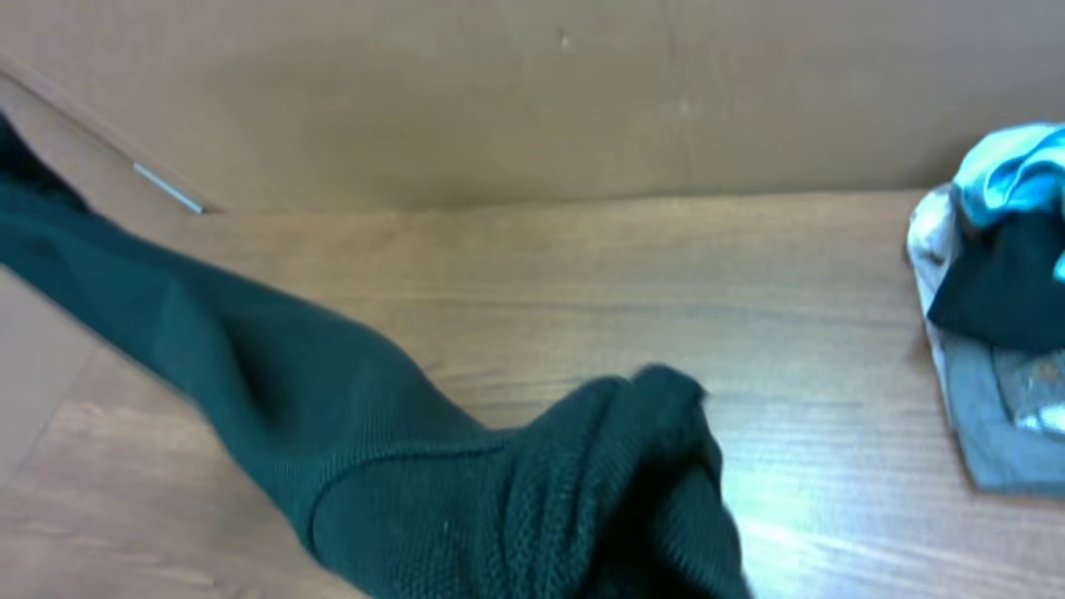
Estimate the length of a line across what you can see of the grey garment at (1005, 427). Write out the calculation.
Real size ≈ 11.3 cm
Opposite edges: (978, 344), (1027, 491)
Apparent size = √((1027 − 978)² + (491 − 344)²) = 155 px
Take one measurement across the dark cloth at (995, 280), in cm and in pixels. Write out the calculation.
Real size ≈ 8.9 cm
Opposite edges: (995, 228), (995, 345)
Apparent size = 345 − 228 = 117 px
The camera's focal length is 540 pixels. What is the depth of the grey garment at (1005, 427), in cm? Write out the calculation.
Depth = focal length × real size / apparent size = 540 × 11.3 / 155 = 39.4 cm
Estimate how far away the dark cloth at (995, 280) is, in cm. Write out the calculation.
Depth = focal length × real size / apparent size = 540 × 8.9 / 117 = 41.1 cm
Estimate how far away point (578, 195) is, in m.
0.733
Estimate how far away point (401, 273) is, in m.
0.772
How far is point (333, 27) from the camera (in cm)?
55.3
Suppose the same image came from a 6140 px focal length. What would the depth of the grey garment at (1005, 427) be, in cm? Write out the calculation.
Depth = focal length × real size / apparent size = 6140 × 11.3 / 155 = 447.6 cm
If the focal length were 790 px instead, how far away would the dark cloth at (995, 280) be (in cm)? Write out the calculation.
Depth = focal length × real size / apparent size = 790 × 8.9 / 117 = 60.1 cm
